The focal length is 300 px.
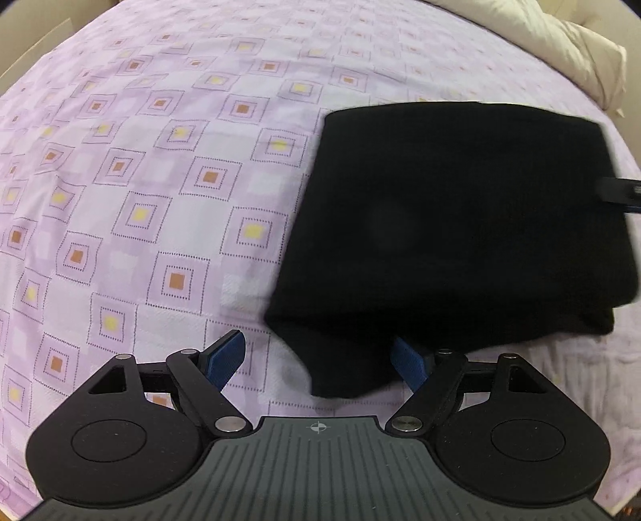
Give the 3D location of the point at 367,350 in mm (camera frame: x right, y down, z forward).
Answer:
(24, 39, 147)

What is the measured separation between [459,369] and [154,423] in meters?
0.09

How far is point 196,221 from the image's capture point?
0.571 feet

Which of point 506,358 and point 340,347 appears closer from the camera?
point 506,358

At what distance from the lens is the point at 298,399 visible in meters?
0.15

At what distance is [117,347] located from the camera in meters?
0.14

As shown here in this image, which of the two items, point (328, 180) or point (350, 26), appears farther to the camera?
point (350, 26)

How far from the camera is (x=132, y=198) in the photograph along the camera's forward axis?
0.562 ft

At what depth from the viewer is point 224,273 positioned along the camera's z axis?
17.0 centimetres

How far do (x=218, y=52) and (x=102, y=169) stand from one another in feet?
0.62

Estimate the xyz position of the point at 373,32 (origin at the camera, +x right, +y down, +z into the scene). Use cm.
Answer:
(8.0, -35.7, 33.0)

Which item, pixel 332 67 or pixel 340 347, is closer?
pixel 340 347

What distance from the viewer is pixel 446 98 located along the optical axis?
11.03 inches

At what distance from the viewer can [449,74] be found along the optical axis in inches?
12.42

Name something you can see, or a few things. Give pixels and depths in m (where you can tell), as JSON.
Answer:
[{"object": "pants", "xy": [460, 224]}, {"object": "lilac bedsheet", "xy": [160, 200], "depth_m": 0.174}]

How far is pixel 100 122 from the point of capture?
192mm

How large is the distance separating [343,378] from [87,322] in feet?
0.51
